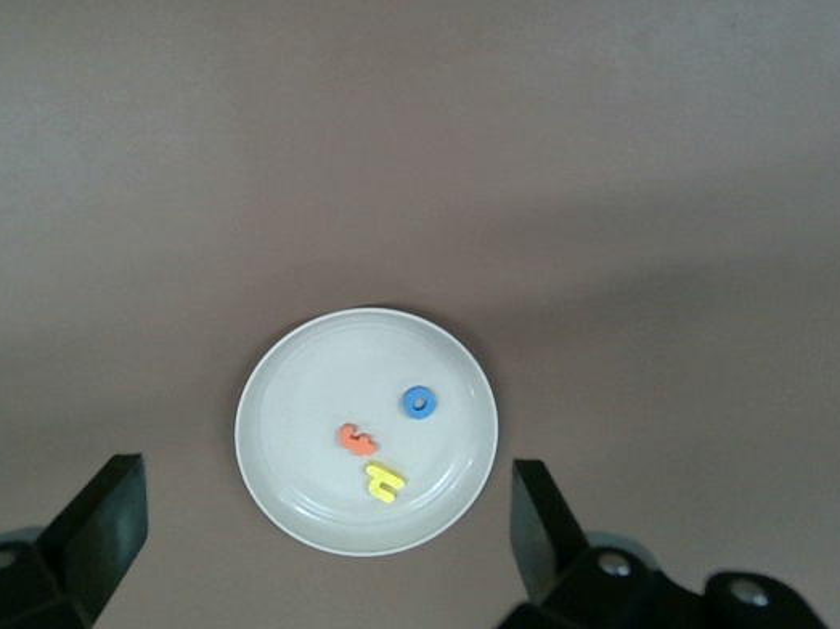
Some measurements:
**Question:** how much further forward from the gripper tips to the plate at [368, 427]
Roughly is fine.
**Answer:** 12 inches

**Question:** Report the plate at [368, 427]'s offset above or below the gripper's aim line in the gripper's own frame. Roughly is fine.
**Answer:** down 5 inches

